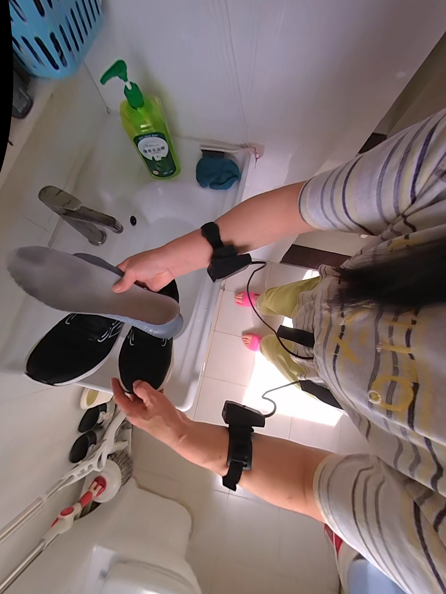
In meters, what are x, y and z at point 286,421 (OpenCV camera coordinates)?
(0.423, 0.828, 1.298)

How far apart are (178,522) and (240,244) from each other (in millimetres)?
1679

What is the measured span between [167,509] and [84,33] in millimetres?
1955

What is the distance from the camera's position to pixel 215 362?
132.6 centimetres

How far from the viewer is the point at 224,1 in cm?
38.2

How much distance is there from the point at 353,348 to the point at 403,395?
0.220 feet

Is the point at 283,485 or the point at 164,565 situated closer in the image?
the point at 283,485

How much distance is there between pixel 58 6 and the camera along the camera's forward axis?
31.6 centimetres

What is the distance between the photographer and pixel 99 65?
553 millimetres

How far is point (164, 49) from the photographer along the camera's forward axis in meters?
0.530

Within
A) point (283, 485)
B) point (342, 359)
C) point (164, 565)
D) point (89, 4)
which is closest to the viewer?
point (342, 359)

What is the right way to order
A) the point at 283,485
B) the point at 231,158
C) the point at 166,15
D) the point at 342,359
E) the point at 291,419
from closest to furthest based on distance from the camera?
1. the point at 342,359
2. the point at 283,485
3. the point at 166,15
4. the point at 231,158
5. the point at 291,419

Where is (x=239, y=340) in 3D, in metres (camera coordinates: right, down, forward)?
(0.122, 0.312, 1.403)

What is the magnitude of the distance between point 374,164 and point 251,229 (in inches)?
6.36

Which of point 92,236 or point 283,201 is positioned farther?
point 92,236

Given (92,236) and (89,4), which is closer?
(89,4)

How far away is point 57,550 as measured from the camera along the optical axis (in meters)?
0.767

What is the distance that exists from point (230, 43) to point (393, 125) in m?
0.583

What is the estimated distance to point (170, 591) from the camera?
75.7 centimetres

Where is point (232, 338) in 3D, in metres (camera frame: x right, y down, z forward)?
(0.066, 0.298, 1.402)

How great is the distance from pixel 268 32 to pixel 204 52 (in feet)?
0.744

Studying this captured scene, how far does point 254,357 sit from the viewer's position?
138.5 cm

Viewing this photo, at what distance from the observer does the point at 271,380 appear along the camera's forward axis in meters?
1.329
